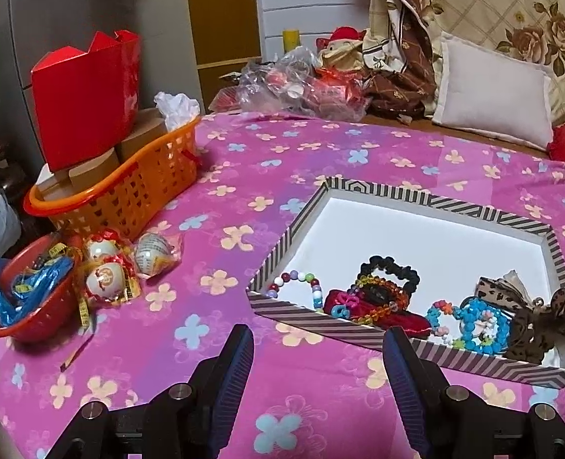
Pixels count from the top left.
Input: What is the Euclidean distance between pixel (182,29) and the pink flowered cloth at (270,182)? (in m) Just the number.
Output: 1.175
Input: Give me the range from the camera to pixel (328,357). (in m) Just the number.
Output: 0.255
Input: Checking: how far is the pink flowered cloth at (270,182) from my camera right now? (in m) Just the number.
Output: 0.520
